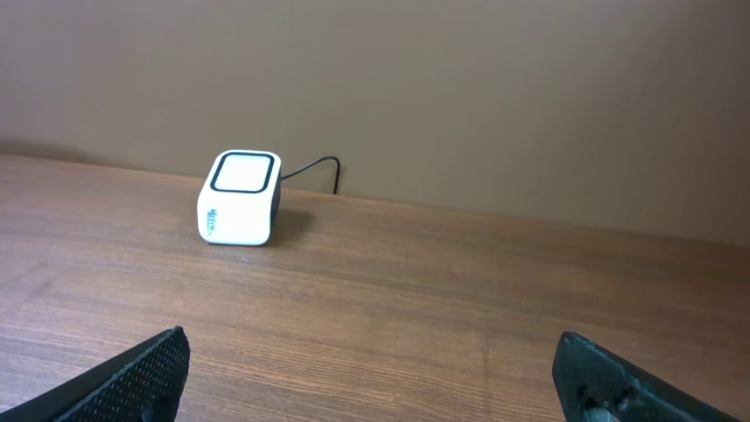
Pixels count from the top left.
> How far from the camera would you say the white barcode scanner is?
around 47.3 centimetres
> Please say whether the white barcode scanner lies to the right of the robot's hand.
no
